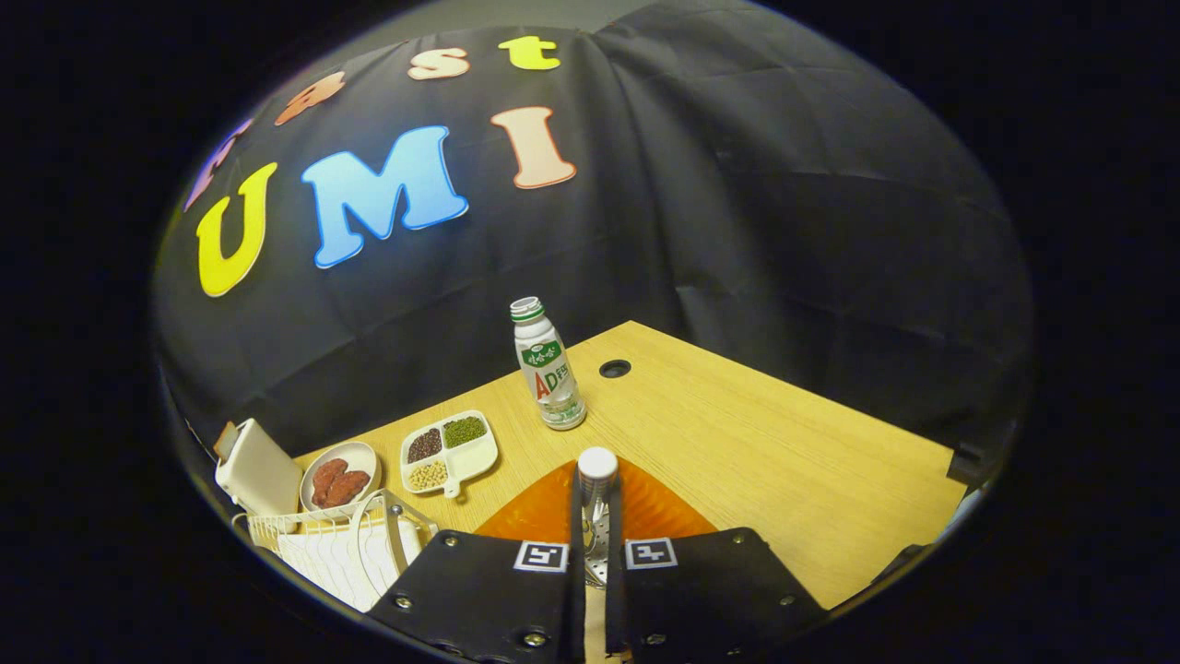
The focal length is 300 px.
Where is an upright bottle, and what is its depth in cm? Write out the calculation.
Pixel: (548, 364)
Edge pixels: (522, 371), (566, 356)
Size in pixels = sqrt((566 - 522)**2 + (371 - 356)**2) = 46 px
Physical size ~ 5.4 cm
Distance = focal length * physical size / size in pixels = 300 * 5.4 / 46 = 35.2 cm
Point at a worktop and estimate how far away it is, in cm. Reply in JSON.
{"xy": [737, 443], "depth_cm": 29.7}
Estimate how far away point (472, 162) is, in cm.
55.2
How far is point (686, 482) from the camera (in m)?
0.267
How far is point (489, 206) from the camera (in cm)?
60.8
